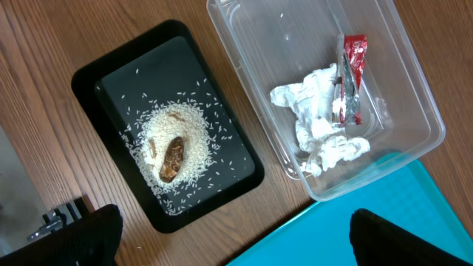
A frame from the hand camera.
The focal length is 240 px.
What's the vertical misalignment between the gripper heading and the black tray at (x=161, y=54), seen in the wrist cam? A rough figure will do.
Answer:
2 cm up.
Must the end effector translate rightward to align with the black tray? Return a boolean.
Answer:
False
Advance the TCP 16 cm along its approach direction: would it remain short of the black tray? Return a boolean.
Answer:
True
